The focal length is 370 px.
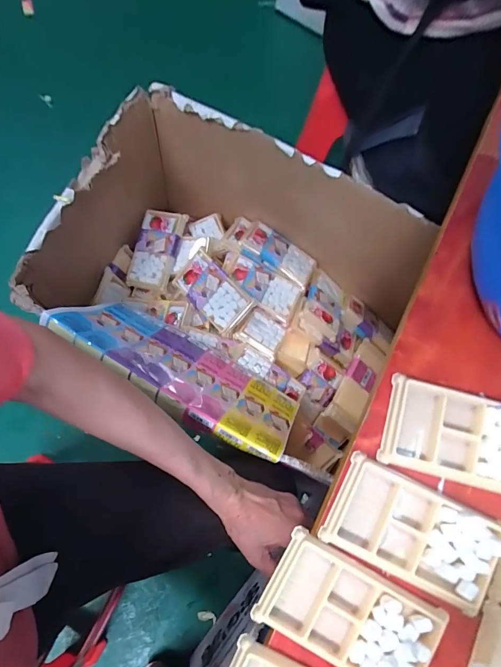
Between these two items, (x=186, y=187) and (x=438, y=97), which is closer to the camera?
(x=438, y=97)

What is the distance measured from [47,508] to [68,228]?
0.38 m

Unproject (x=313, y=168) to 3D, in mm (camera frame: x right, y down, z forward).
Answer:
(77, -203, 590)

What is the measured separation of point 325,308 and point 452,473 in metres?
0.40

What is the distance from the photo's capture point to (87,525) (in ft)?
1.26

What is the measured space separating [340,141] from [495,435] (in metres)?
0.68

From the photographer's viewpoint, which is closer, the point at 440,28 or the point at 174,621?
the point at 440,28

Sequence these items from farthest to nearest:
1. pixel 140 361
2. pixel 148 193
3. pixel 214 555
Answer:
1. pixel 214 555
2. pixel 148 193
3. pixel 140 361

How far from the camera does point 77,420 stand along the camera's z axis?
31.7 centimetres

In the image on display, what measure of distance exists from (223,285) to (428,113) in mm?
364

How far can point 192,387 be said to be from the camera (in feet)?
1.57

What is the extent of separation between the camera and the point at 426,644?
0.808ft

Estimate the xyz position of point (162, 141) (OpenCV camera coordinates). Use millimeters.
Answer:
(-141, -269, 650)

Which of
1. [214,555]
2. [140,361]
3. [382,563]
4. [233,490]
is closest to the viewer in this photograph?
[382,563]

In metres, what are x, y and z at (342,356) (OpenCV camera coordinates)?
(0.157, 0.057, 0.698)

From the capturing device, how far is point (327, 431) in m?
0.64

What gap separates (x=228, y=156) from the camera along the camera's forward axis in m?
0.64

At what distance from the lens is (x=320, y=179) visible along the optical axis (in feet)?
1.97

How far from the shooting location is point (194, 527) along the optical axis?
0.41m

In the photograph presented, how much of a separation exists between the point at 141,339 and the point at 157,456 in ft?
0.77

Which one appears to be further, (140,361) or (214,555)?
(214,555)

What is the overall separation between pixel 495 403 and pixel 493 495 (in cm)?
7.8

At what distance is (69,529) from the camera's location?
376 mm
